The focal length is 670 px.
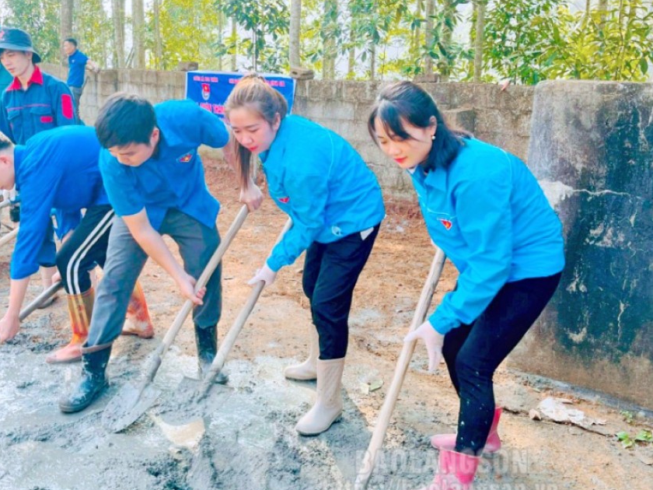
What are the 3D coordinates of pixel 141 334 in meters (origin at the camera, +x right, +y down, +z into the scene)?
(-1.16, 0.56, 4.10)

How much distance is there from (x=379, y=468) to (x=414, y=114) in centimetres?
151

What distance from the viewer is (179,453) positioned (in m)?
2.91

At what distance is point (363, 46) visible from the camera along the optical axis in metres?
8.00

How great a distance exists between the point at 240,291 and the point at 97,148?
75.4 inches

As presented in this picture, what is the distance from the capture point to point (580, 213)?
3236 millimetres

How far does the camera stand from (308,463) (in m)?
2.84

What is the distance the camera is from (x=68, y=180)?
129 inches

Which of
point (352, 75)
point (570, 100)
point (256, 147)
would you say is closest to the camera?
point (256, 147)

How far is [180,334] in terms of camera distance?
4177mm

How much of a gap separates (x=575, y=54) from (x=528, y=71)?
465mm

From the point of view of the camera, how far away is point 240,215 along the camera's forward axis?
11.0ft

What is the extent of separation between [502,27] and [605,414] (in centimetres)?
537

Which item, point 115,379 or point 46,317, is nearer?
point 115,379

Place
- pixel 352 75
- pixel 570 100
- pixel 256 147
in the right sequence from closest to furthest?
pixel 256 147 < pixel 570 100 < pixel 352 75

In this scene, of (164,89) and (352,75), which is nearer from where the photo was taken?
(164,89)

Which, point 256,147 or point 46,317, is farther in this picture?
point 46,317

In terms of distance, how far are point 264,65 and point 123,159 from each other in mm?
7098

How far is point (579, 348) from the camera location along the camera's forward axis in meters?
3.37

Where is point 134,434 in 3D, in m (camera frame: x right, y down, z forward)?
(-0.89, 0.88, 3.03)

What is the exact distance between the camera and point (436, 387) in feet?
11.6

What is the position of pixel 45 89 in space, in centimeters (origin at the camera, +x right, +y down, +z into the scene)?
(-197, -109, 456)

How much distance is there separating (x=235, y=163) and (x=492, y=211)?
1.48 metres
